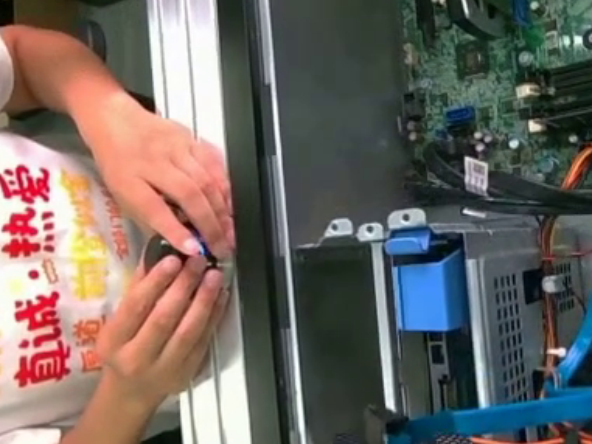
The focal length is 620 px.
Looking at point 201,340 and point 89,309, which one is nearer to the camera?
point 201,340

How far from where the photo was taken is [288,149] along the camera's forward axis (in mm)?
280

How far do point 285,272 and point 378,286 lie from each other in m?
0.043

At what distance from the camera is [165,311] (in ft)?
1.649

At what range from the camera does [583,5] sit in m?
0.325

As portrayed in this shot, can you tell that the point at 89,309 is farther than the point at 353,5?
Yes

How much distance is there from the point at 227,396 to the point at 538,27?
0.393m

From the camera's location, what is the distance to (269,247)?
0.895ft

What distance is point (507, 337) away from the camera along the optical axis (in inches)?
10.03

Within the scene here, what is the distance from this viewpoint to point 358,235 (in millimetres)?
271

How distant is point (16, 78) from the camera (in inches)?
28.02

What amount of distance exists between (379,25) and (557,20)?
10.6 centimetres

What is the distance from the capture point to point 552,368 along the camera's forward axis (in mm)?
277

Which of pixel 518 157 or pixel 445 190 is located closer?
pixel 445 190

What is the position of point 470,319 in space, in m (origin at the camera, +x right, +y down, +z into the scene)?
(0.069, 0.038, 0.238)

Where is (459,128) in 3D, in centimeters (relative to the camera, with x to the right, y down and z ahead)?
(10.0, -5.7, 37.0)

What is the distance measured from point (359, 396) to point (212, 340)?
26.0 cm

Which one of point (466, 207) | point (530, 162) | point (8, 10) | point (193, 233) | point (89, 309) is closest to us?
point (466, 207)

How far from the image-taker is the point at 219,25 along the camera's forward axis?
11.31 inches

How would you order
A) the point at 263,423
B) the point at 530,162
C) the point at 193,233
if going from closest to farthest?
the point at 263,423 → the point at 530,162 → the point at 193,233

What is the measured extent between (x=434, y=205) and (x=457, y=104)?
65 mm

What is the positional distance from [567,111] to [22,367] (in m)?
0.569

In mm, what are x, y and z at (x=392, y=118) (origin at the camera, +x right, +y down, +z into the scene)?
(61, -64, 382)
